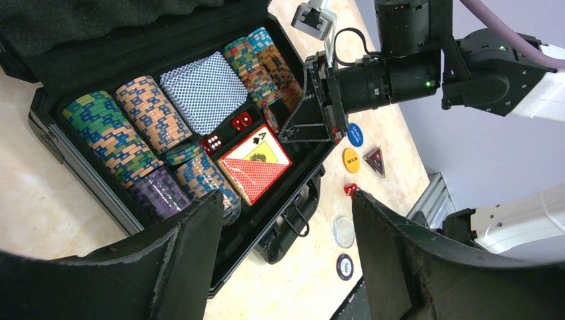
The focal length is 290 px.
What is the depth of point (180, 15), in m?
0.301
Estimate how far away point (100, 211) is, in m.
0.255
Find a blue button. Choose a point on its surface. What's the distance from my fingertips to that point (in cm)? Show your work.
Where the fingertips would meet: pixel (287, 197), depth ~ 14.9 cm
Blue button: pixel (356, 143), depth ~ 56.3 cm
Ahead = object depth - fingertip depth = 56.3 - 14.9 = 41.4 cm
Right of the fingertips ~ 13.5 cm
Down from the fingertips ~ -5.1 cm
Total distance = sqrt(ahead**2 + right**2 + down**2) = sqrt(41.4**2 + 13.5**2 + (-5.1)**2) = 43.8 cm
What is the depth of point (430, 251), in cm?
7.3
